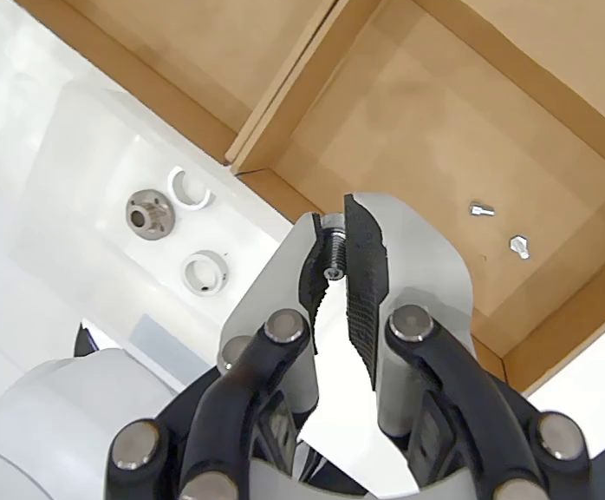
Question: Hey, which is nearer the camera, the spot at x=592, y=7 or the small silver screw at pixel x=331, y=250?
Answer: small silver screw at pixel x=331, y=250

